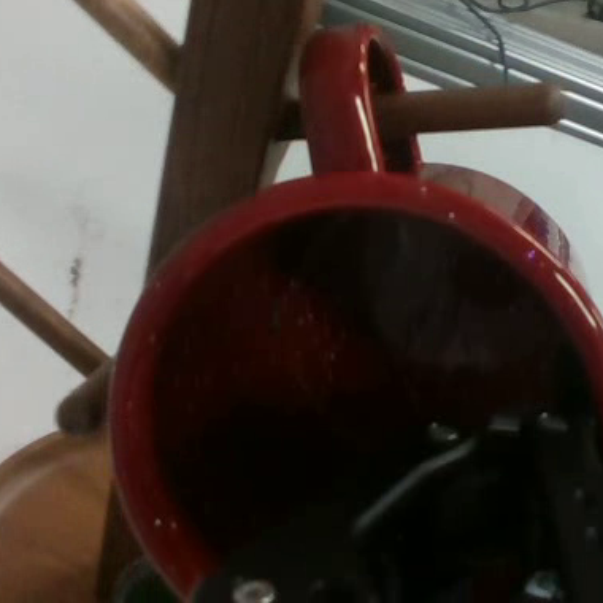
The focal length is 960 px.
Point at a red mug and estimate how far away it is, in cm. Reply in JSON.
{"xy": [340, 365], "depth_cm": 20.9}
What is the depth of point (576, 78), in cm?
87.7
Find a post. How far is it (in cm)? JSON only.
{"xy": [237, 78], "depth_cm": 19.5}
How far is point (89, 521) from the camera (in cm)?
40.0
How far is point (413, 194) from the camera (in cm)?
15.1
